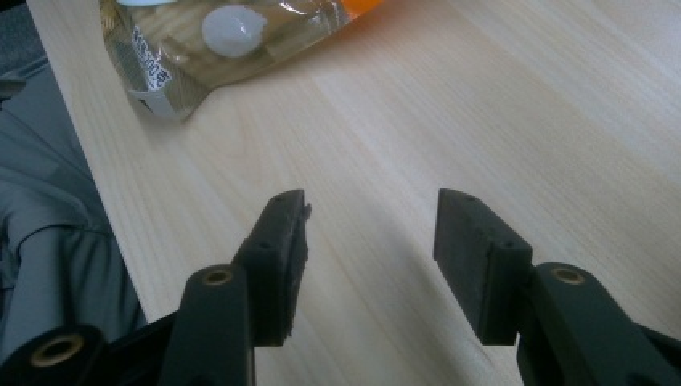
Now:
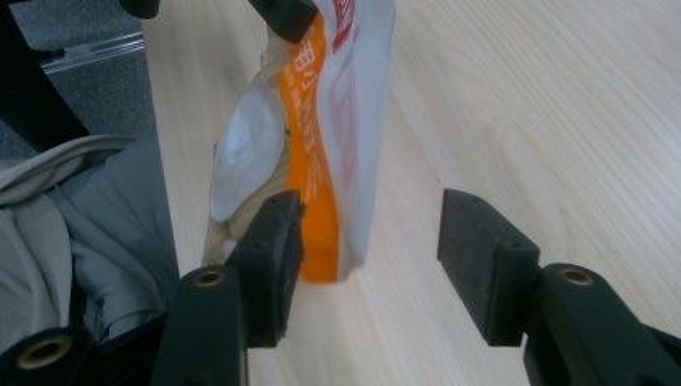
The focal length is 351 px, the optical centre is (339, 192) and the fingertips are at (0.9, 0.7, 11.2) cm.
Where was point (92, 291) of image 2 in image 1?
out of view
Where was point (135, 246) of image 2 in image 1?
[52, 177]
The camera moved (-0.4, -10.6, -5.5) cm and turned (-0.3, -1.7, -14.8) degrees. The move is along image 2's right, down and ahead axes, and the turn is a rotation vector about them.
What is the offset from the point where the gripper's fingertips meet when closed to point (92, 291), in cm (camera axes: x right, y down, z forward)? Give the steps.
Same point in image 1: out of view, so can't triangulate
Depth ≈ 25.3 cm
Right of the camera ≈ -18.1 cm
Down from the camera ≈ 7.2 cm
Offset = (right, down, depth) - fingertips = (-18.1, 7.2, 25.3) - (0.9, 0.7, 11.2) = (-19.0, 6.5, 14.1) cm
Would the fingertips close on that exact spot? no
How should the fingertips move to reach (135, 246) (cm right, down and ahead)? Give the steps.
Same point in image 1: (52, 177)
Lens distortion: small
Corrected for the turn = (52, 177) rotated by (0.3, 1.7, 14.8) degrees = (82, 106)
Shift in y = 106 - 246 = -140 px
Pixels from centre = 106 - 192 = -86 px
Depth = (focal length × move down - pixels from centre × move ahead) / shift = (351 × (-10.6) - (-86) × (-5.5)) / (-140) = (-3720.6 - 473) / (-140) = -4193.6 / (-140) = 30.0 cm
Right of the camera ≈ -17.7 cm
Down from the camera ≈ 4.6 cm
Offset = (right, down, depth) - fingertips = (-17.7, 4.6, 30.0) - (0.9, 0.7, 11.2) = (-18.6, 3.9, 18.8) cm
Would the fingertips close on that exact spot? no
